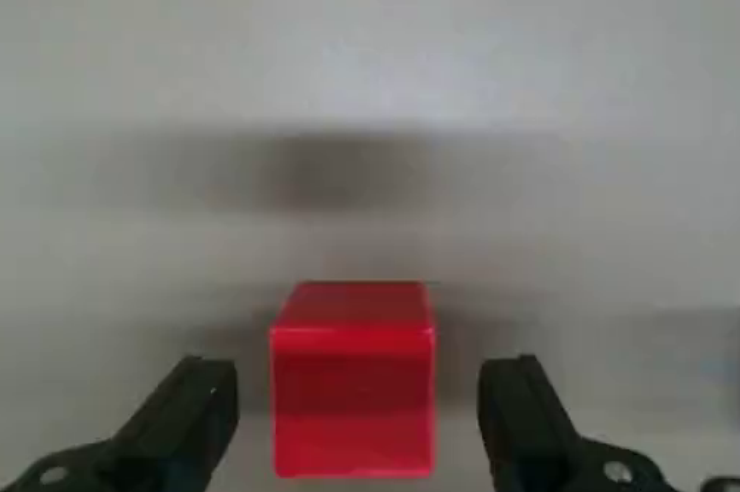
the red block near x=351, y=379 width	4.9 centimetres
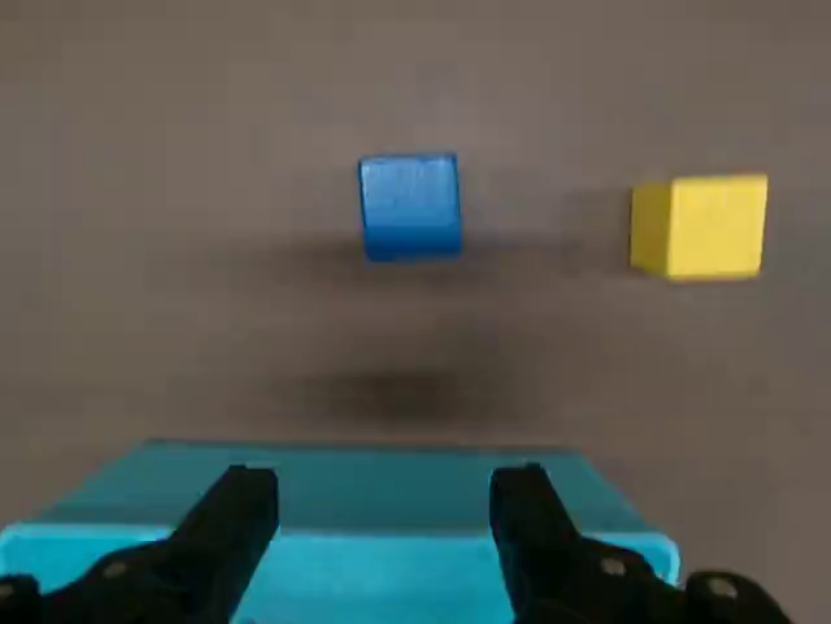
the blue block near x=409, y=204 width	5.1 centimetres
